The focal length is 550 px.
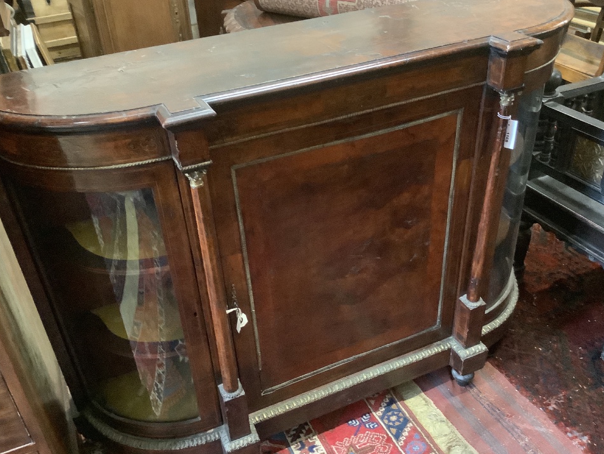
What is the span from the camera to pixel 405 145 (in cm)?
108

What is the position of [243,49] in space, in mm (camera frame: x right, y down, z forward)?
(-114, -345, 1068)

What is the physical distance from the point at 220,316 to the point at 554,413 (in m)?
0.91

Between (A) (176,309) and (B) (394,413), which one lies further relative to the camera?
(B) (394,413)

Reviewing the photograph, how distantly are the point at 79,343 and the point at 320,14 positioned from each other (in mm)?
1193

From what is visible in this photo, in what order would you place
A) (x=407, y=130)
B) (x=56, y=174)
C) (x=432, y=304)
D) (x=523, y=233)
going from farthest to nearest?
(x=523, y=233) > (x=432, y=304) > (x=407, y=130) > (x=56, y=174)

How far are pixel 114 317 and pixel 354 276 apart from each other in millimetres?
514

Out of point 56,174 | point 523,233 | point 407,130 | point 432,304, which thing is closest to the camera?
point 56,174

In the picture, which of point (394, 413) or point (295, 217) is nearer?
point (295, 217)

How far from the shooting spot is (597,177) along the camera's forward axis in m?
1.47

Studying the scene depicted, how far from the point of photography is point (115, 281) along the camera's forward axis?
1.09 m

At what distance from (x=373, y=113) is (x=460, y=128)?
8.5 inches

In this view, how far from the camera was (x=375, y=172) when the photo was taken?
3.56ft

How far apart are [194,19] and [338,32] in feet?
6.37

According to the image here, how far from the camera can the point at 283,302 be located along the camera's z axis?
113cm

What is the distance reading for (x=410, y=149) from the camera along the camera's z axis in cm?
110

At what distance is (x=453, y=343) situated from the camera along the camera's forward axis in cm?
139

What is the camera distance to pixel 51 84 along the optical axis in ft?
3.14

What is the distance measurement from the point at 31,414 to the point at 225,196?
0.53 metres

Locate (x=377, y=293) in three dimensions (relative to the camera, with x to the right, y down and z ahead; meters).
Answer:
(0.17, 0.15, 1.24)

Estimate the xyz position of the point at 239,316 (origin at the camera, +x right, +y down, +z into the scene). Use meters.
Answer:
(-0.12, 0.18, 1.07)

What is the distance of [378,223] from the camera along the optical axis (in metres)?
1.15

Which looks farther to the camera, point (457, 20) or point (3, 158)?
point (457, 20)
